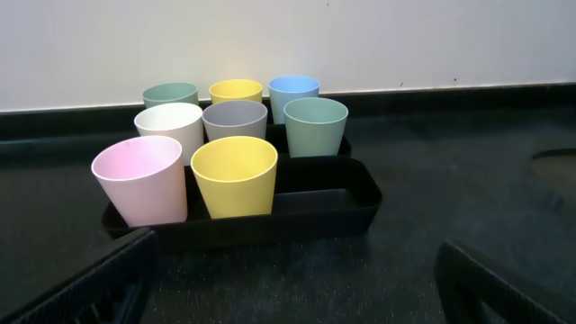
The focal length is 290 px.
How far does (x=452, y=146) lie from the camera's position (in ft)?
1.45

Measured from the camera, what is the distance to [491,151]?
0.43 meters

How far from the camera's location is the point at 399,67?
0.48 meters

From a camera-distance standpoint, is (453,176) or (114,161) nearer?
(114,161)

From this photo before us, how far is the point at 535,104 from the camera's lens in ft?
1.79

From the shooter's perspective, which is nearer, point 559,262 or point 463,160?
point 559,262

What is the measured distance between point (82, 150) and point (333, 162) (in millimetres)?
380

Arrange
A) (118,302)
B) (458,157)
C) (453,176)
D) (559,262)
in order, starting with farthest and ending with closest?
(458,157) → (453,176) → (559,262) → (118,302)

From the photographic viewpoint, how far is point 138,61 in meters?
0.43

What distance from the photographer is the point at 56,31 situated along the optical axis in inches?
15.86

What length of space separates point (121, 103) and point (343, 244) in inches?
16.00

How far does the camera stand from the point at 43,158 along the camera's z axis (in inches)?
16.65

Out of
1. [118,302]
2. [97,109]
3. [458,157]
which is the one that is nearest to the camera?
[118,302]

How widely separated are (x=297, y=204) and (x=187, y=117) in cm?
16.9

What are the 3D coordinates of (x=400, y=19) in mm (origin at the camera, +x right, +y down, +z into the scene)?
(183, -220, 444)

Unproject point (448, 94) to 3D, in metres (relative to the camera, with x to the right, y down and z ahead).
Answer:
(0.296, -0.120, 0.513)

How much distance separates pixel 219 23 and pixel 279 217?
0.998 feet

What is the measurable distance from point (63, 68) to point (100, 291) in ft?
1.57

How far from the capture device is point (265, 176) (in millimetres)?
245

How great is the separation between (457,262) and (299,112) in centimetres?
31.0

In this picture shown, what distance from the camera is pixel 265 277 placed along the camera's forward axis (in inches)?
10.01

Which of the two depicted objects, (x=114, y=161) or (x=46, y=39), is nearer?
(x=114, y=161)

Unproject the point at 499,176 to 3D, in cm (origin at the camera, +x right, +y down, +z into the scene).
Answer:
(28.4, 1.8, 37.6)
